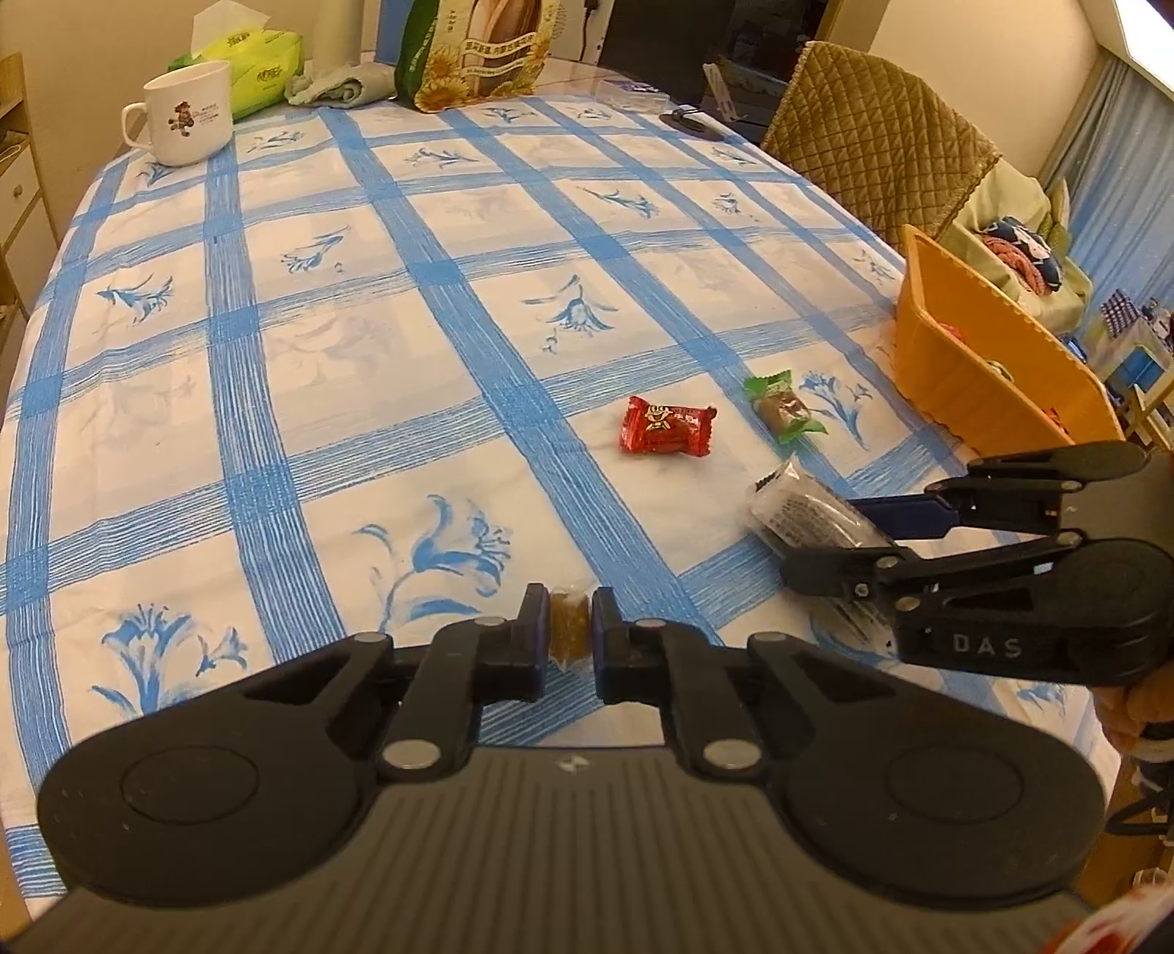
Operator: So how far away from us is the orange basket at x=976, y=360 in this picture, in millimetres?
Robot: Roughly 250 millimetres.
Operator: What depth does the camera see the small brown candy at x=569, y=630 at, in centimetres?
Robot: Roughly 13.6 centimetres.
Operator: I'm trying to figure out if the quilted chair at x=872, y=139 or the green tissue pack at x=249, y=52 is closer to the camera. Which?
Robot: The green tissue pack is nearer.
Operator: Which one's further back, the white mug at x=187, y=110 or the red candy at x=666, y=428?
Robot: I'd go with the white mug.
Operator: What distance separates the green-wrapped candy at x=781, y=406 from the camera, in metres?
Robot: Roughly 0.259 metres from the viewpoint.
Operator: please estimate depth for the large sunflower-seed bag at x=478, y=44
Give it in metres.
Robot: The depth is 0.431 metres.
